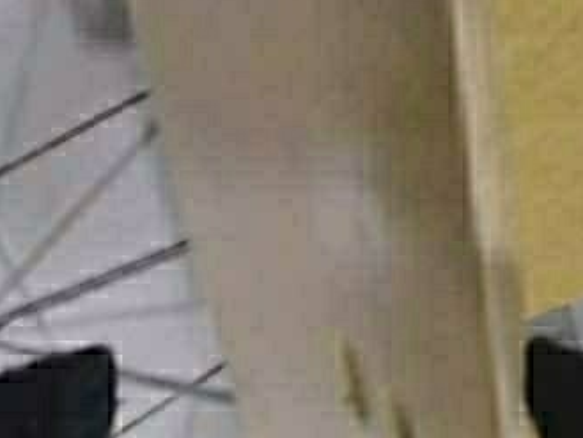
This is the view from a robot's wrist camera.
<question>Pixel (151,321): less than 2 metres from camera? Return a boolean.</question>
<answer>true</answer>
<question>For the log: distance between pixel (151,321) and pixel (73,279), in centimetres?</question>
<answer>around 8.7 centimetres</answer>
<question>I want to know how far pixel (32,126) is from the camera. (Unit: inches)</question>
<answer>around 38.4 inches</answer>
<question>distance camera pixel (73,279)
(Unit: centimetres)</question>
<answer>around 102.3 centimetres</answer>
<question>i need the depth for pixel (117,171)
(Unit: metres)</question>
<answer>around 1.023 metres</answer>
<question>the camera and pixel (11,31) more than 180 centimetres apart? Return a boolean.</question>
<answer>false</answer>
